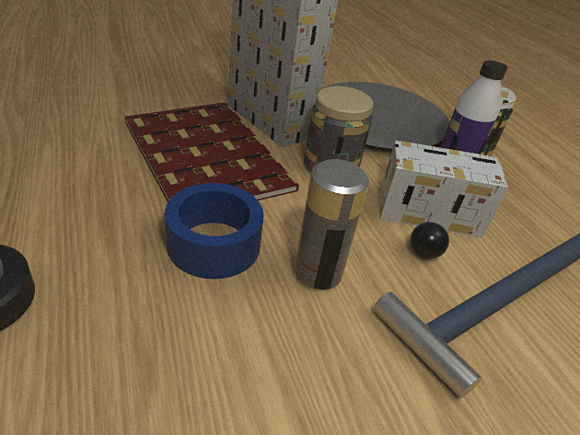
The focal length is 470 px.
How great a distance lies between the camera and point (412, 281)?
528 mm

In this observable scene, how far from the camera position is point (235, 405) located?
390 mm

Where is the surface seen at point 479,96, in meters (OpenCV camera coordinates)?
(0.242, -0.156, 0.624)

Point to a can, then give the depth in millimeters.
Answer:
(330, 223), 438 millimeters

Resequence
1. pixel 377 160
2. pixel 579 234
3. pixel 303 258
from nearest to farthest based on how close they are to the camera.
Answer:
pixel 303 258, pixel 579 234, pixel 377 160

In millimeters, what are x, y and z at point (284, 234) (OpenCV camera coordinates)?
(-7, 20, 563)

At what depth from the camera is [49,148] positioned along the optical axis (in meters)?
0.64

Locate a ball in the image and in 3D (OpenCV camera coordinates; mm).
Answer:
[429,240], at (154, 25, 532)

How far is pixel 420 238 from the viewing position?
0.54 m

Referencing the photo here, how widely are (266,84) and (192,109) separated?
0.14 metres

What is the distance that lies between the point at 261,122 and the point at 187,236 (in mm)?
318

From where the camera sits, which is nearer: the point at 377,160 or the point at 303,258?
the point at 303,258

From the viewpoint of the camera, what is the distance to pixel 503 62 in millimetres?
1108

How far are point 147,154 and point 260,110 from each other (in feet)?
0.62

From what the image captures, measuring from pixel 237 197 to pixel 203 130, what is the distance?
0.22 meters

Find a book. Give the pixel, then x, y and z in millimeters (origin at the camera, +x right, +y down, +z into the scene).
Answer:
(207, 151), at (-116, -93, 662)

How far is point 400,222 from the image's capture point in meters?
0.60

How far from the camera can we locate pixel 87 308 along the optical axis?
1.460 feet

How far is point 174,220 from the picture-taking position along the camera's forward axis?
1.594 feet

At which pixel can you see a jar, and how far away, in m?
(338, 126), 0.602 m

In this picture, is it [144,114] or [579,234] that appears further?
[144,114]
